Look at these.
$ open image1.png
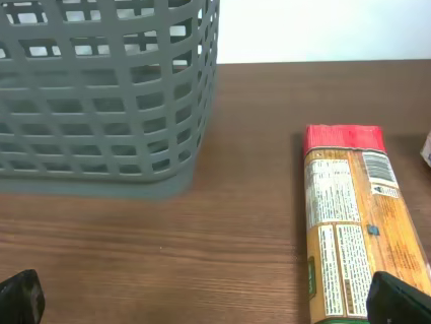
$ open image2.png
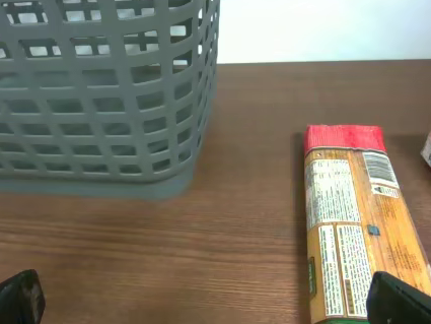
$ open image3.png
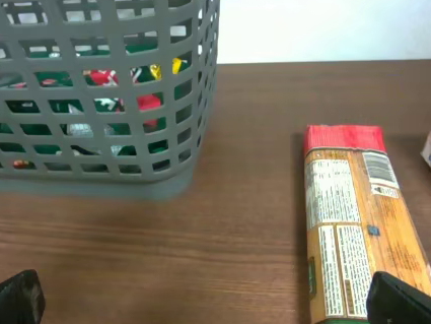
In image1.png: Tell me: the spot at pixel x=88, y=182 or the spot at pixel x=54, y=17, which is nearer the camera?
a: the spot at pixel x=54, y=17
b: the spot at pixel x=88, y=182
a: the spot at pixel x=54, y=17
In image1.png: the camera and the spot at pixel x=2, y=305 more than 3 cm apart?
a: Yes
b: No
a: Yes
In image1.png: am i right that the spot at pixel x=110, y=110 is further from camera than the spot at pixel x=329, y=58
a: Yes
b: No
b: No
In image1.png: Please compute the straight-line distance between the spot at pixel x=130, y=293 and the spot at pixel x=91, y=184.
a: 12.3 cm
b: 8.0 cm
a: 12.3 cm
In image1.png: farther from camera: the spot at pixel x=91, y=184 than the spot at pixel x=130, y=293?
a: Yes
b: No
a: Yes
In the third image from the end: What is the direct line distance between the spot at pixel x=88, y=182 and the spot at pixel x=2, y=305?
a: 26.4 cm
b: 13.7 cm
a: 26.4 cm
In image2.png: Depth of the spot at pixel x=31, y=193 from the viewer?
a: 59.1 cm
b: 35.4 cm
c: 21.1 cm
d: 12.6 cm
b: 35.4 cm
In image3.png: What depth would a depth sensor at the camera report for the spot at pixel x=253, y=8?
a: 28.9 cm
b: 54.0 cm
b: 54.0 cm
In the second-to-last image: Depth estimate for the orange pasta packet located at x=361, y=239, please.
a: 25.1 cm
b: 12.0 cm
a: 25.1 cm
